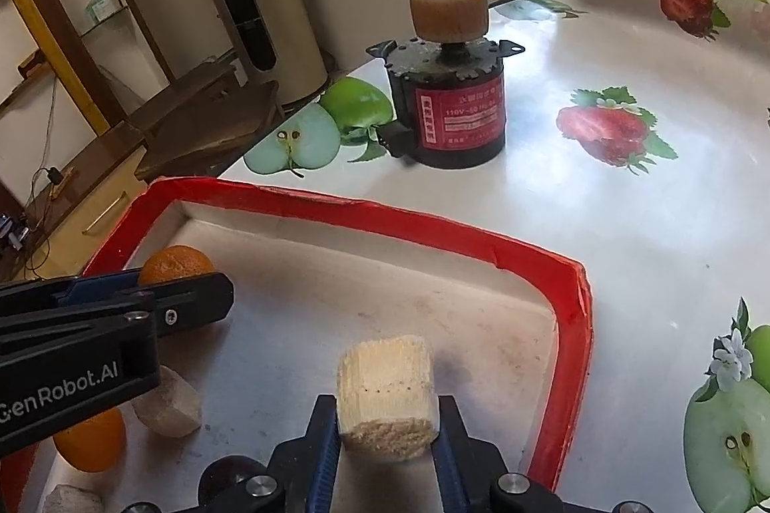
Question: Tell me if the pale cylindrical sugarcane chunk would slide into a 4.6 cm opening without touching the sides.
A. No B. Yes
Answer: B

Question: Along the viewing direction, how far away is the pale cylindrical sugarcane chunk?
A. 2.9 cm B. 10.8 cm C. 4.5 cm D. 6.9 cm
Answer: B

